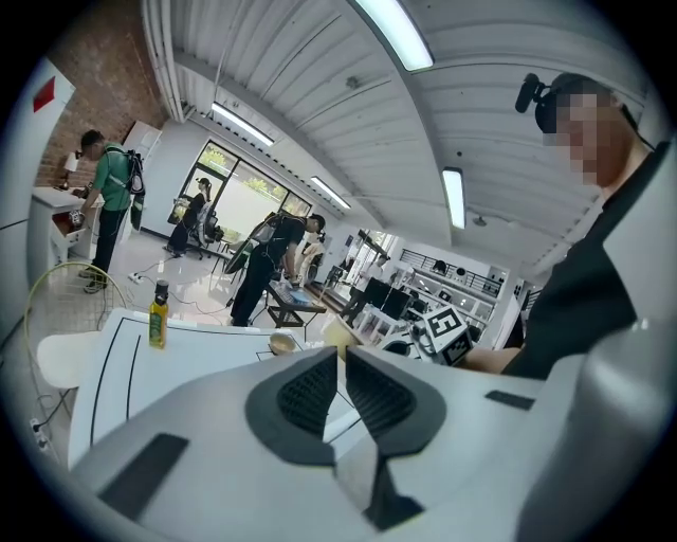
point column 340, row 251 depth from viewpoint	14.2 ft.
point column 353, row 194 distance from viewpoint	10.7 ft.
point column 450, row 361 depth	0.7 ft.
